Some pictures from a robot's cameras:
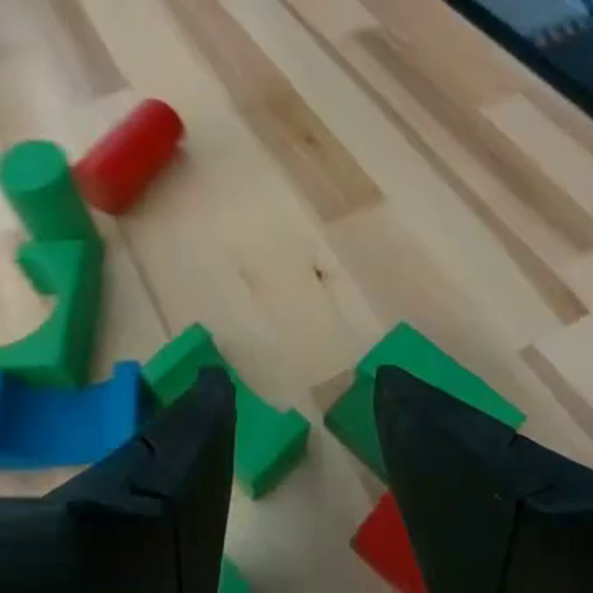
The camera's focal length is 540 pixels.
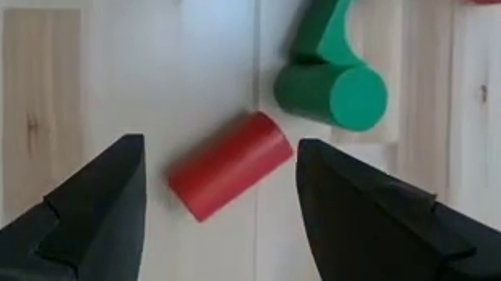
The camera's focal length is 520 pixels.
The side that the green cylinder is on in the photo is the right.
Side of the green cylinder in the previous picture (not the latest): left.
